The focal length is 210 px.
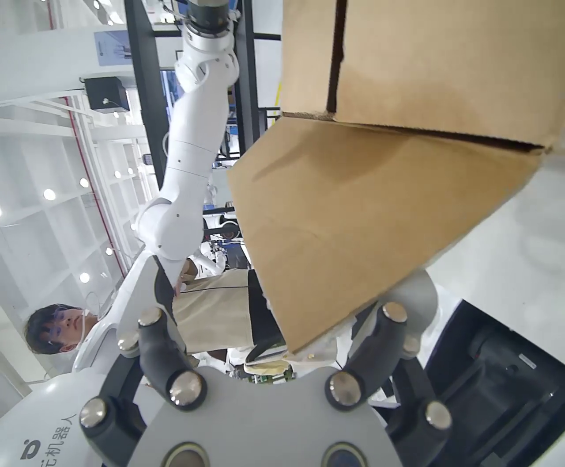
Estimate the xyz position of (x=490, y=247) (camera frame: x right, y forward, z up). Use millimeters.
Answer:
(233, 217, -13)

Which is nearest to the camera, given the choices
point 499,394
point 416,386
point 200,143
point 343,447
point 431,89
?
point 343,447

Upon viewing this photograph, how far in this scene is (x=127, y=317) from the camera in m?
0.084

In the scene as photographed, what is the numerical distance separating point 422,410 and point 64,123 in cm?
561.9

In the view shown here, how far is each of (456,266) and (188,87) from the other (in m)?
0.497

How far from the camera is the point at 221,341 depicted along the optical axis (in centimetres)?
100.5

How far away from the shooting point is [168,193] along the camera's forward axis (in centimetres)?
41.1

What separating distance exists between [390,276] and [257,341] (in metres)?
1.061

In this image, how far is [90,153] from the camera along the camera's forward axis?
12.582ft

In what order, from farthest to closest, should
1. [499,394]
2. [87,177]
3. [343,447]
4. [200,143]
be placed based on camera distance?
[87,177], [499,394], [200,143], [343,447]

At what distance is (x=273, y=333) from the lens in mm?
1024

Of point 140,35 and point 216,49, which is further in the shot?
point 140,35

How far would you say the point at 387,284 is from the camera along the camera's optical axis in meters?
0.084

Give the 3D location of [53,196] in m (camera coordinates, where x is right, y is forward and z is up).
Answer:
(-3.742, 3.404, 0.651)

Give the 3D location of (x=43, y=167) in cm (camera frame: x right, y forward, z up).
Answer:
(-378.9, 325.1, 111.5)

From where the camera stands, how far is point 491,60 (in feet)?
0.222

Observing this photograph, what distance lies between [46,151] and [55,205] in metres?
0.900

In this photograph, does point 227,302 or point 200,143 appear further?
point 227,302

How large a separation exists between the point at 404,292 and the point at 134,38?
878 mm

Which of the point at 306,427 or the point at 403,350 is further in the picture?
the point at 403,350

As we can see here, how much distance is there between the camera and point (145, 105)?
2.062ft

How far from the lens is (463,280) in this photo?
251mm

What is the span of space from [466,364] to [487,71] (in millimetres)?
825
